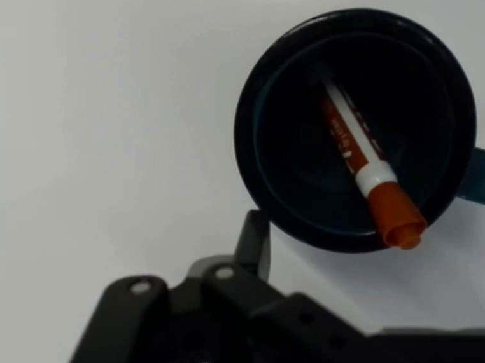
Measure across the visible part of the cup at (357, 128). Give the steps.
Actual size ≈ 10.1 cm
Endpoints: (241, 175), (469, 84)
Size in the image = √((469 - 241)² + (175 - 84)²) = 245 px
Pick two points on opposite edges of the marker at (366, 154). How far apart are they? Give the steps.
Actual size ≈ 1.7 cm
Endpoints: (347, 166), (379, 146)
Size in the image = √((379 - 347)² + (166 - 146)²) = 38 px
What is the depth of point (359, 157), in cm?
20.7
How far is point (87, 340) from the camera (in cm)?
9.1
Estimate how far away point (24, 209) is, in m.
0.300
